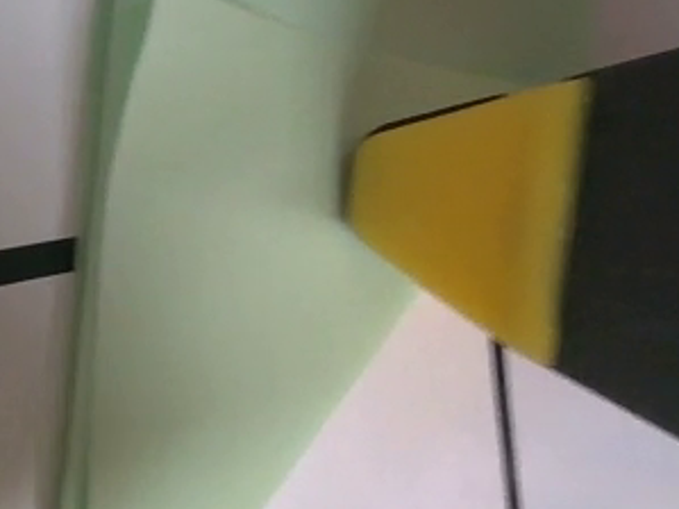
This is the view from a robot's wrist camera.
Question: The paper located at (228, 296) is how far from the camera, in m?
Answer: 0.122 m

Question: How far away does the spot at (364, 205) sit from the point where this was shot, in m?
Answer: 0.131 m

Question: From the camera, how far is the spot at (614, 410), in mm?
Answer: 186 mm

